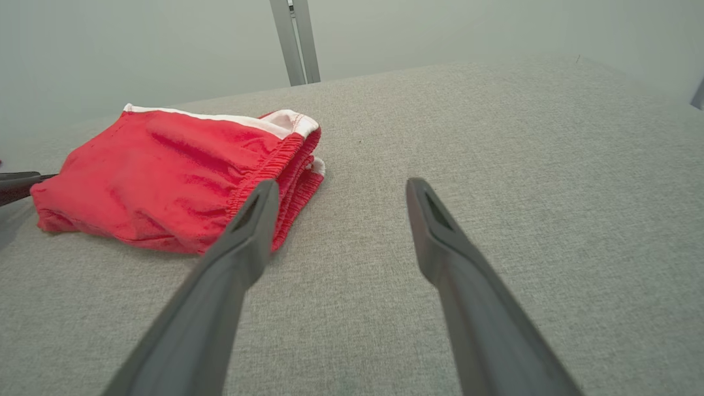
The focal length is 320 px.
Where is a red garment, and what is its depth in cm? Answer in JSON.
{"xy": [151, 187], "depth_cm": 22.9}
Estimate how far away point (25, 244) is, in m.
0.268
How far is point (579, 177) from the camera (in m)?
0.245
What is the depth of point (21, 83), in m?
0.746
